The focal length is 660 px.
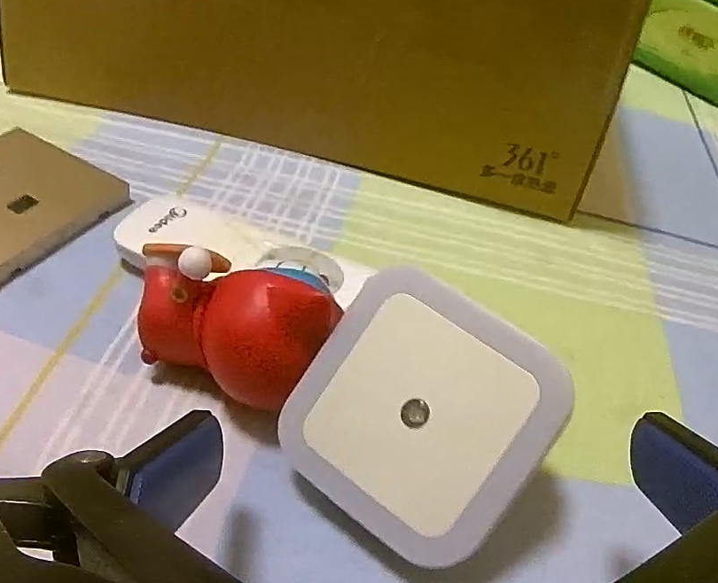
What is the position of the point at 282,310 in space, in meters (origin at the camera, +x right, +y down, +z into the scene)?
(-0.021, 0.005, 0.179)

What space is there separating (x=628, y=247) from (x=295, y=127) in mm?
176

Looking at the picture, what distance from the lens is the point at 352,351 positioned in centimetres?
17.2

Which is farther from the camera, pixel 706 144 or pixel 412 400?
pixel 706 144

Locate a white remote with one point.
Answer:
(217, 233)

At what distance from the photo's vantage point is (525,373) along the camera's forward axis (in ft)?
0.513

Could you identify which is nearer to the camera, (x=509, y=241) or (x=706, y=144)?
(x=509, y=241)

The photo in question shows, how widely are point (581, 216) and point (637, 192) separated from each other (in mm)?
60

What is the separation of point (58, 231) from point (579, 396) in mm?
210

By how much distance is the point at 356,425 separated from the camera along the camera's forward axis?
0.549ft

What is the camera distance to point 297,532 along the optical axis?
176mm

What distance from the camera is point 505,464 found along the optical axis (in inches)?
6.02

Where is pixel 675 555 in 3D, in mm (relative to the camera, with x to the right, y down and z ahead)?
(35, 30, 64)

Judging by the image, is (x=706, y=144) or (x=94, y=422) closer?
(x=94, y=422)

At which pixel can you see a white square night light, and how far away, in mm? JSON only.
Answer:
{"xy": [430, 415], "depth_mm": 161}

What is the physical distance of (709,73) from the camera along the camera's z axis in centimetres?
48.2

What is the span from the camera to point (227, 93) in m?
0.314

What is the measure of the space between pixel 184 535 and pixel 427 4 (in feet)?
0.731

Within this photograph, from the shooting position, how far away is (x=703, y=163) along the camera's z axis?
15.81 inches
